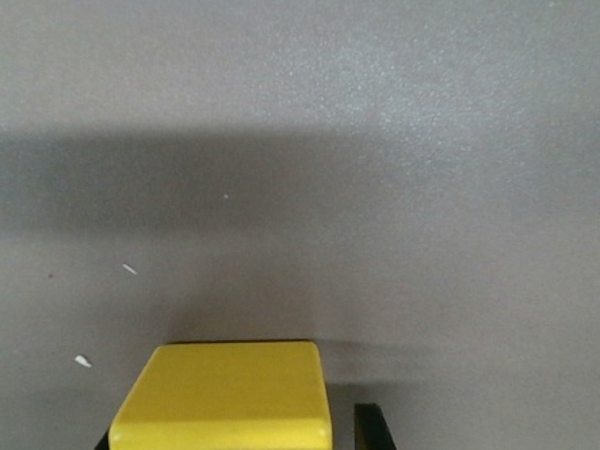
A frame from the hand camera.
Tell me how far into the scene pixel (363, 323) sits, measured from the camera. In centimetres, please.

16.0

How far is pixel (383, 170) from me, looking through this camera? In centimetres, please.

15.3

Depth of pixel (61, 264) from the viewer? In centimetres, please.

15.4

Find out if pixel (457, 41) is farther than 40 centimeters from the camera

no

